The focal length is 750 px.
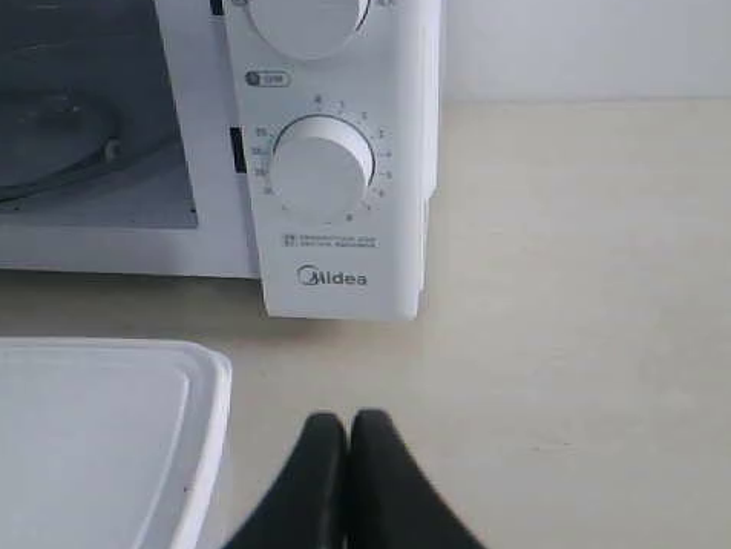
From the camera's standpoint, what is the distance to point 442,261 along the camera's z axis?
469 mm

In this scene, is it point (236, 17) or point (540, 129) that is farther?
point (540, 129)

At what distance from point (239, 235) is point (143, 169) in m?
0.107

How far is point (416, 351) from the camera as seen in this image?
40.3cm

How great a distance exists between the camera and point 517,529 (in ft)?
1.025

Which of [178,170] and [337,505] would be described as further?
[178,170]

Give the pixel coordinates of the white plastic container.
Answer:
[20, 488]

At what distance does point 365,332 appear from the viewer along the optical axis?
0.418 meters

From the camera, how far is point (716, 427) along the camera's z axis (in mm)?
353

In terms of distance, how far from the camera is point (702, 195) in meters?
0.519

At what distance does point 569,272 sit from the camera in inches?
17.88

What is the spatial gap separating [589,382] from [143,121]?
1.045 ft

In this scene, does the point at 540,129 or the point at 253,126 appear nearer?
the point at 253,126

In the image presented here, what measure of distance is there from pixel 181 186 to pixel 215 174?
84 mm

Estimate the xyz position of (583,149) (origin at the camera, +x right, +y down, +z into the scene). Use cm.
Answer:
(16.6, -9.6, 58.2)

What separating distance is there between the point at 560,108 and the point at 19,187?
43.0 cm

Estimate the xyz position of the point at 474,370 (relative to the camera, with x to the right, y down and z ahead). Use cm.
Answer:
(5.6, 4.9, 39.0)

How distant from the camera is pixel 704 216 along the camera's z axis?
0.498 m
